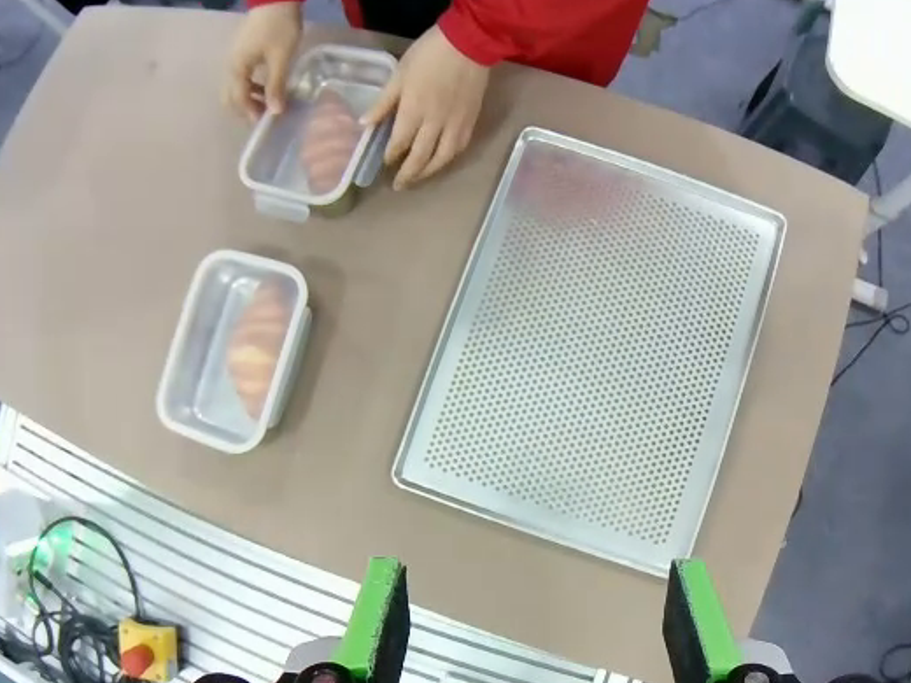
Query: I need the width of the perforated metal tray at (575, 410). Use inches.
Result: 12.2 inches.
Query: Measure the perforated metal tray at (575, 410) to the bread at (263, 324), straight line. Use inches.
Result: 13.0 inches.
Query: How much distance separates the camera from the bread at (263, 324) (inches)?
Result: 23.6 inches.
